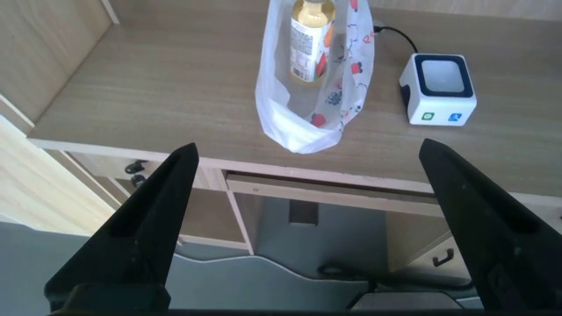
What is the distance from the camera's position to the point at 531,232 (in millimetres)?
80

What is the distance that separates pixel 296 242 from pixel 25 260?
106.5 centimetres

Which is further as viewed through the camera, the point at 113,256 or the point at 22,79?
the point at 22,79

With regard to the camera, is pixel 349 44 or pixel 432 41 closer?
pixel 349 44

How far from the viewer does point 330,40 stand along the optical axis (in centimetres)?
49.4

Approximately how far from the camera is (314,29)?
44.8 centimetres

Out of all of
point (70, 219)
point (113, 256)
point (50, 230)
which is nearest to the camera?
point (113, 256)

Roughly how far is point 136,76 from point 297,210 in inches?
31.00

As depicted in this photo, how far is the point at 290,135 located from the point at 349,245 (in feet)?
2.701

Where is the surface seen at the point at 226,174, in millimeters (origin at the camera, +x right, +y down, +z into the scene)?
(-106, 18, 549)

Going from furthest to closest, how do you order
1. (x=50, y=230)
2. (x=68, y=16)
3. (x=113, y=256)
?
1. (x=50, y=230)
2. (x=68, y=16)
3. (x=113, y=256)

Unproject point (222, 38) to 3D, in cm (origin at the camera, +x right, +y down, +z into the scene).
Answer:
(-13.1, -27.8, 63.3)

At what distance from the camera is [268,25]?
1.501 feet

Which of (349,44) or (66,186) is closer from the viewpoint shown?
(349,44)

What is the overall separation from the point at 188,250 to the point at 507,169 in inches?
39.77

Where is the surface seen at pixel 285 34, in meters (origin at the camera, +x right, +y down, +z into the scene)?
(0.006, -0.231, 0.513)

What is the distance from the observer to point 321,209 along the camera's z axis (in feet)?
3.914

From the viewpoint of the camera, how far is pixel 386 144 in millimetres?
482

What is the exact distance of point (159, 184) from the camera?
0.101 meters

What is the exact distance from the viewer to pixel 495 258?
8.4cm

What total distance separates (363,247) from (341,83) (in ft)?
2.501

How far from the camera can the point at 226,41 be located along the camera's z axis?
0.626m

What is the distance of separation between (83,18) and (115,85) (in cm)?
16.5
